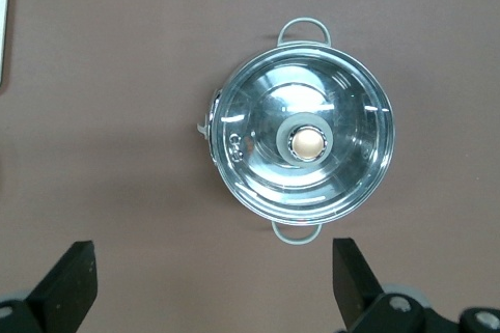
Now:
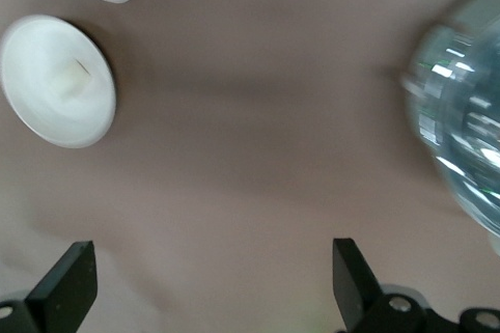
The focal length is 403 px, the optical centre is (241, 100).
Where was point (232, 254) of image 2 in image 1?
[97, 312]
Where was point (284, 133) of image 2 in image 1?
[128, 186]
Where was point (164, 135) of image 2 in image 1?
[26, 208]
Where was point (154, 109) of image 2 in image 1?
[16, 186]
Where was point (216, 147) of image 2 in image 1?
[73, 210]
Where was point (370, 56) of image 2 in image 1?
[181, 117]
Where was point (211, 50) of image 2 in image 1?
[63, 128]
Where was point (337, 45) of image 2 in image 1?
[157, 112]
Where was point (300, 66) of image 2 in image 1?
[133, 132]
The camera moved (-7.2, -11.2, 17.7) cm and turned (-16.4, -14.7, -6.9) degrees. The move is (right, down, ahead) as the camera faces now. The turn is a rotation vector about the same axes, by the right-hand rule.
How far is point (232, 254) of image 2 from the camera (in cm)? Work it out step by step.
Match in image 1: (97, 312)
Lens distortion: small
With the camera's turn undone = (97, 312) rotated by (16.4, 14.7, 6.9) degrees = (200, 163)
Shift in y = 163 − 254 = -91 px
Pixels from centre = 163 − 100 = 63 px
Depth = (focal length × move down − pixels from centre × move ahead) / shift = (403 × (-11.2) − 63 × 17.7) / (-91) = (-4513.6 − 1115.1) / (-91) = -5628.7 / (-91) = 61.9 cm
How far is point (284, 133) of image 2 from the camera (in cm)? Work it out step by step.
Match in image 1: (128, 186)
Lens distortion: small
With the camera's turn undone = (128, 186) rotated by (16.4, 14.7, 6.9) degrees = (233, 61)
Shift in y = 61 − 133 = -72 px
Pixels from centre = 61 − 100 = -39 px
Depth = (focal length × move down − pixels from centre × move ahead) / shift = (403 × (-11.2) − (-39) × 17.7) / (-72) = (-4513.6 − (-690.3)) / (-72) = -3823.3 / (-72) = 53.1 cm
